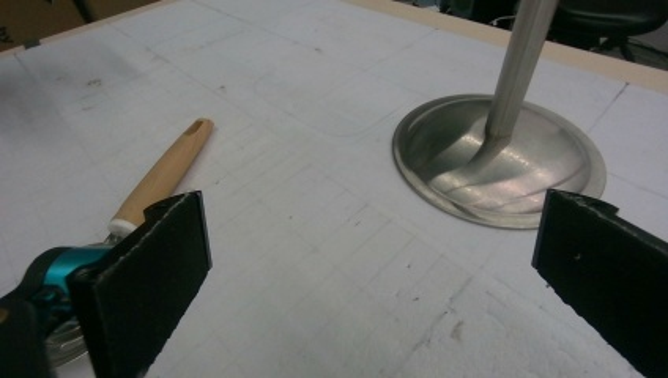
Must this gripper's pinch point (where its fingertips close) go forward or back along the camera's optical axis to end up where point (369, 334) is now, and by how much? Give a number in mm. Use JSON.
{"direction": "forward", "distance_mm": 58}

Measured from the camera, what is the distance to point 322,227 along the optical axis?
219 millimetres

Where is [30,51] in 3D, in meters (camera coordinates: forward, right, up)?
(0.455, -0.404, 0.184)

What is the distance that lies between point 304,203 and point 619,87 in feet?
0.97

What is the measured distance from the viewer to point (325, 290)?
0.620 ft

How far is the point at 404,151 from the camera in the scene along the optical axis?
260 mm

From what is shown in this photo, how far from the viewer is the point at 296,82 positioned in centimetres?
34.9

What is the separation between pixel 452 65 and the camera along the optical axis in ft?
1.14

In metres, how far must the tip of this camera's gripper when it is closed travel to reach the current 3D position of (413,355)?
0.09

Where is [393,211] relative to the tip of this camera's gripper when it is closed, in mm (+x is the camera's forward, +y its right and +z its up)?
(111, 30, -9)

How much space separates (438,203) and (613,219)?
0.509ft

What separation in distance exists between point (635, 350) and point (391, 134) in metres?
0.23

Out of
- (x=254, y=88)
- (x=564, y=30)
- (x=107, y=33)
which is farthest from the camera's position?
(x=564, y=30)

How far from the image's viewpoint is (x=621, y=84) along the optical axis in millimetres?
300

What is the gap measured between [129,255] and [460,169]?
0.22m

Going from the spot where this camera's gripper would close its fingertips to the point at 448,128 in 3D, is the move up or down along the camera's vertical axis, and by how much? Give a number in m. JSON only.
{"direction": "up", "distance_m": 0.054}

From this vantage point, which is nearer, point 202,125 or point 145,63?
point 202,125

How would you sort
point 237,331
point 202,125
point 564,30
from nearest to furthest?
1. point 237,331
2. point 202,125
3. point 564,30

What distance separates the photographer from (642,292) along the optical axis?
0.06 meters

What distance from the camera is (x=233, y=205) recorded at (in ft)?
0.78

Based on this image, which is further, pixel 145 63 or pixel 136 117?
pixel 145 63

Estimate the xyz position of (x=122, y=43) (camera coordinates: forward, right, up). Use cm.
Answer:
(45.2, -28.1, 19.4)

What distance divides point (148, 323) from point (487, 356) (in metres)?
0.15

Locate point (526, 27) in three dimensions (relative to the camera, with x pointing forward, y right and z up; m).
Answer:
(0.191, 0.109, 0.091)

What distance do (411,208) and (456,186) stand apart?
0.111ft

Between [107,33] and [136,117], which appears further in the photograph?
[107,33]

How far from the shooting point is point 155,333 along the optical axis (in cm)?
6.6
